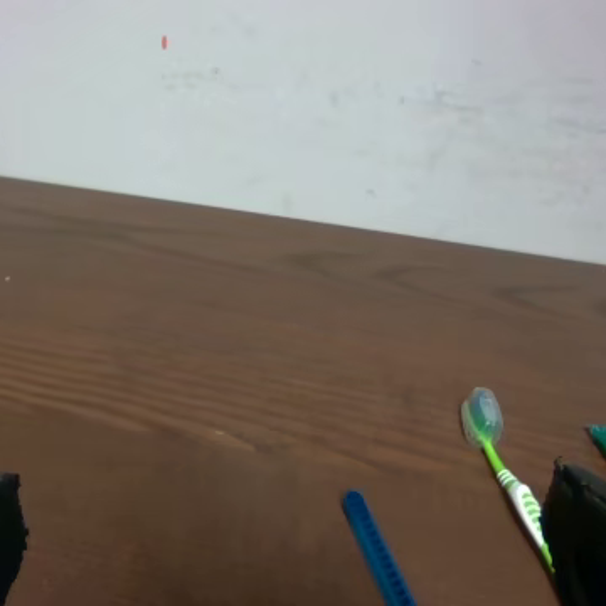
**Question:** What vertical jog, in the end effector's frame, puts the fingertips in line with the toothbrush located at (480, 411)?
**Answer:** Down 13.9 centimetres

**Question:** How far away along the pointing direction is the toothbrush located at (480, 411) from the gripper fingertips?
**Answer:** Approximately 20.8 centimetres

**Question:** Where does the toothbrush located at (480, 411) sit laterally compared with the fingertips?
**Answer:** Right 13.0 centimetres

